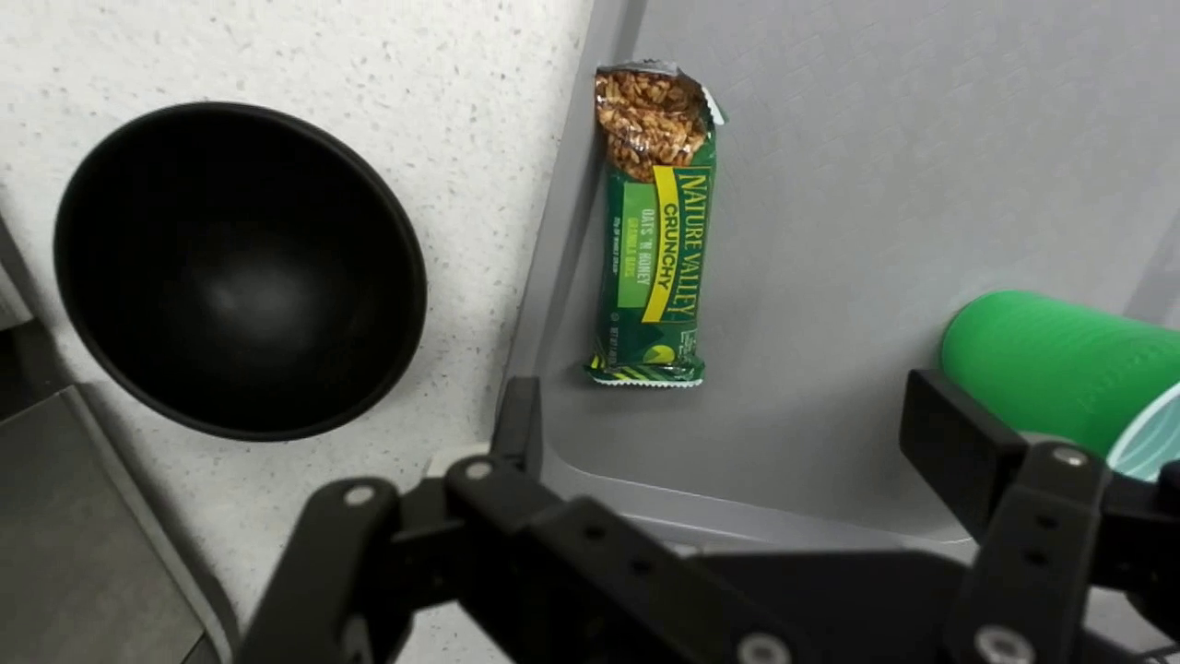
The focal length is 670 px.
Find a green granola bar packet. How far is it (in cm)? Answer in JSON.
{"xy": [653, 104], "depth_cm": 26.2}
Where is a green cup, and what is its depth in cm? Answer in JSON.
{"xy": [1063, 365], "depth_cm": 24.9}
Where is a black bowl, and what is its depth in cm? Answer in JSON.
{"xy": [240, 254], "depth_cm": 27.9}
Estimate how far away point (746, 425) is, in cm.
33.4
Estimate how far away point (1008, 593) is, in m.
0.076
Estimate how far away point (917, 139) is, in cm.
29.2
